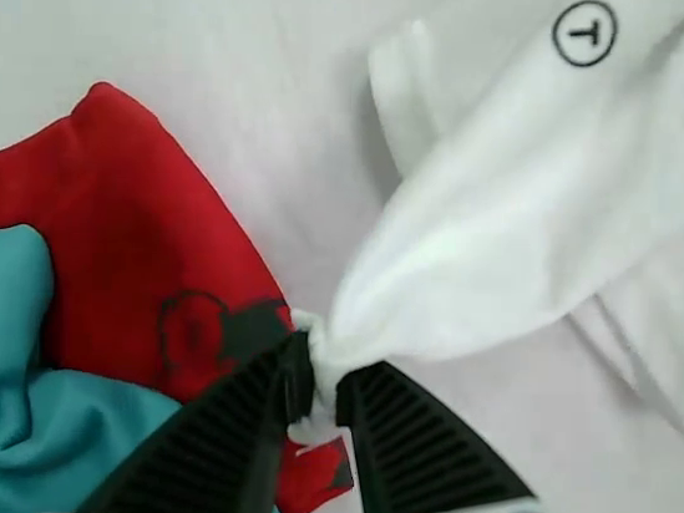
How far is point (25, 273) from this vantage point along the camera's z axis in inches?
6.98

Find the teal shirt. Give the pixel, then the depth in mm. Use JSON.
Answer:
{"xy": [21, 361], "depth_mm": 168}

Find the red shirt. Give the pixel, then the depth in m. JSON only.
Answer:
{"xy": [128, 254], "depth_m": 0.185}

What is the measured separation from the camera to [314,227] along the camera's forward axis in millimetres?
183

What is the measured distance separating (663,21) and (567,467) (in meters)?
0.124

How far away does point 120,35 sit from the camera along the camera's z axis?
0.640ft

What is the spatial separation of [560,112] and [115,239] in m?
0.139

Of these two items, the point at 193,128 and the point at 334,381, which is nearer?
the point at 334,381

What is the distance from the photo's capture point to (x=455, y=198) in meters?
0.140

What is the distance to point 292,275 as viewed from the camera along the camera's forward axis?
7.37 inches

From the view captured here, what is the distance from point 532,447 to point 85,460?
0.131 metres

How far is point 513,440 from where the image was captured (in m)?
0.171

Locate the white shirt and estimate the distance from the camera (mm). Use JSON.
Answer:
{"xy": [538, 212], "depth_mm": 146}

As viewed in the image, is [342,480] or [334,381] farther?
[342,480]

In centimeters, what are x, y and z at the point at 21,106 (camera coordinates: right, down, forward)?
(-11.7, -5.5, 20.7)

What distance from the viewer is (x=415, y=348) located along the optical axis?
138 millimetres

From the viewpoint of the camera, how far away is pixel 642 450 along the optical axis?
16.2 centimetres

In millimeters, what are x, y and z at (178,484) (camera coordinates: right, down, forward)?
(-25, 35, 85)

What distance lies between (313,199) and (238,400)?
0.288 ft

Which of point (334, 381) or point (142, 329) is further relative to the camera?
point (142, 329)
